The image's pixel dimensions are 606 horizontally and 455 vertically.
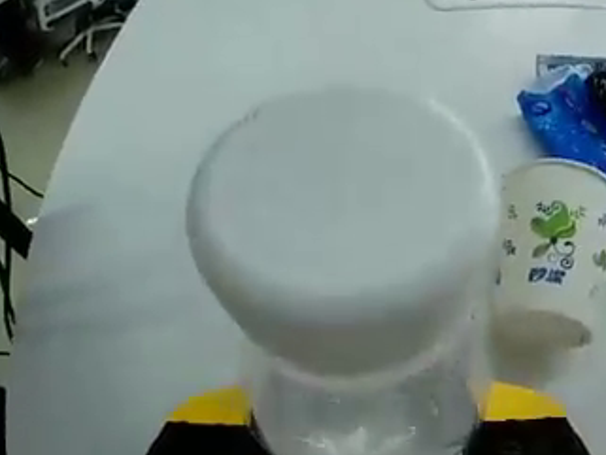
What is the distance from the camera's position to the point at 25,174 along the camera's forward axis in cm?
170.6

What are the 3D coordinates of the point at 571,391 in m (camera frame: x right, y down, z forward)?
(0.136, 0.089, 0.161)

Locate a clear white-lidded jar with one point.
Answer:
[352,291]

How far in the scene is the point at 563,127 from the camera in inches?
9.42

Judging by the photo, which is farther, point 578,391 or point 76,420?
point 76,420

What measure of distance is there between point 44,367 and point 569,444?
0.297 metres

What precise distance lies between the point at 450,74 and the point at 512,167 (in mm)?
123

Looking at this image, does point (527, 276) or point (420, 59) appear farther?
point (420, 59)

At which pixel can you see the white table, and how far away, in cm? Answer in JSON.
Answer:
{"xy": [318, 8], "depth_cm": 45.0}

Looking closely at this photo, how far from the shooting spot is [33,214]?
4.973 ft

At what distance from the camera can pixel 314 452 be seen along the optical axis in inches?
3.06

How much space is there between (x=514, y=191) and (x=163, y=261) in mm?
222

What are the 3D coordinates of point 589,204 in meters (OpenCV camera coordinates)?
(0.136, -0.010, 0.154)

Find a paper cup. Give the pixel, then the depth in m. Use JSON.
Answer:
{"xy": [554, 250], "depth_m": 0.151}

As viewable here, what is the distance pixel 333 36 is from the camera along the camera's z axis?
15.60 inches

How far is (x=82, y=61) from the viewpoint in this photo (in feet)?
7.781

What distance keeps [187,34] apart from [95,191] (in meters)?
0.269

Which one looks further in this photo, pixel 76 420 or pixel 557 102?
pixel 557 102

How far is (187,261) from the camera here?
0.256m

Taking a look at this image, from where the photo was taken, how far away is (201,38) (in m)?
0.454
